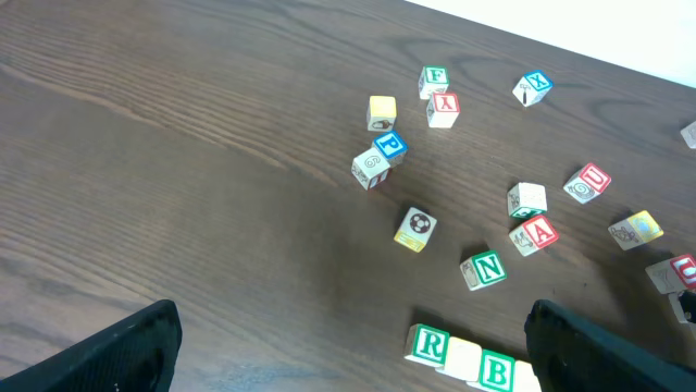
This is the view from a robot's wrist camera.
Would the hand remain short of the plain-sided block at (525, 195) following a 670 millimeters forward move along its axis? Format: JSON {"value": false}
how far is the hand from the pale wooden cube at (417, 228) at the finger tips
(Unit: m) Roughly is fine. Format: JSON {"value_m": 0.27}
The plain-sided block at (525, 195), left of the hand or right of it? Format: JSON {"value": "right"}
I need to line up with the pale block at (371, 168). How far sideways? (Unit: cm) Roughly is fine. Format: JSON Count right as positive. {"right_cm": 2}
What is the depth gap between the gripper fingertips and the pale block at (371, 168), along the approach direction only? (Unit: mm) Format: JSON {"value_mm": 284}
